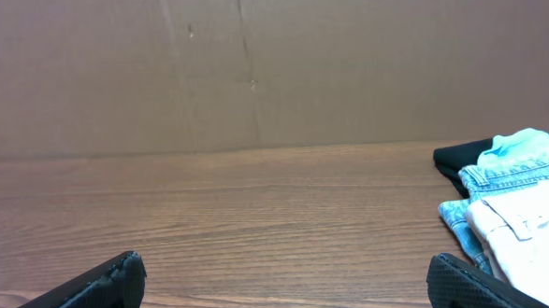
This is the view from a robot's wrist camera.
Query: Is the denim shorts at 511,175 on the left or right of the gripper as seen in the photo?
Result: Right.
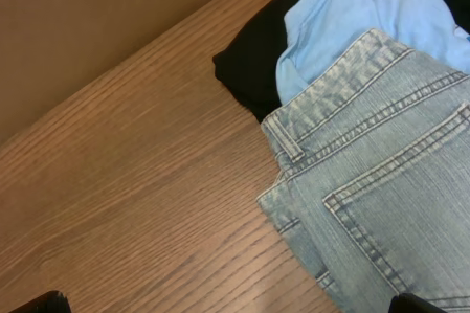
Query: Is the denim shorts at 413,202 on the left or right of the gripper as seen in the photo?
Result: Right.
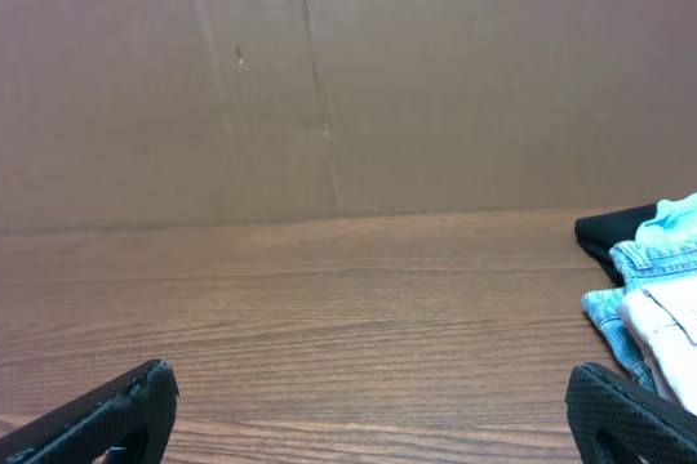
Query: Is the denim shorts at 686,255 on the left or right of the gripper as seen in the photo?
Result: Right.
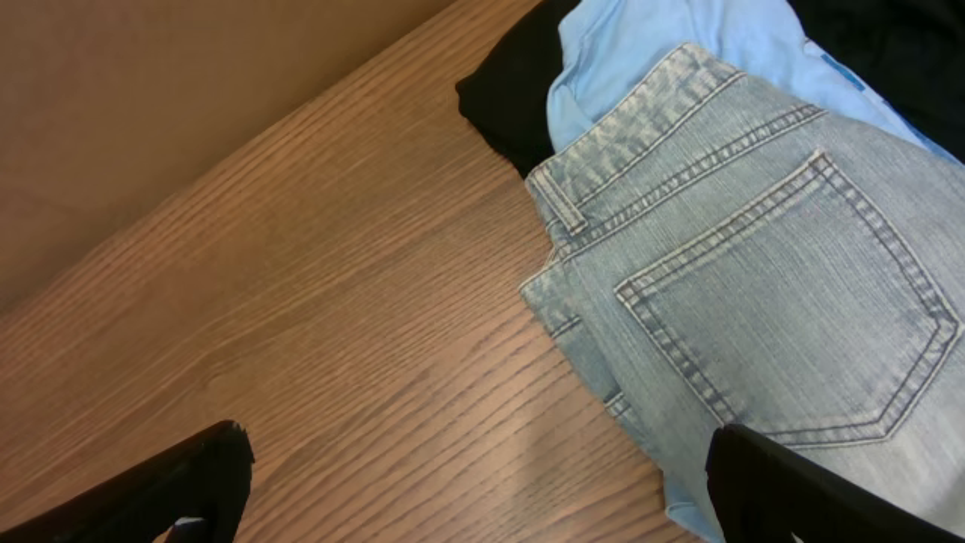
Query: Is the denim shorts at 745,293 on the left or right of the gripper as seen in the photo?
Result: Right.
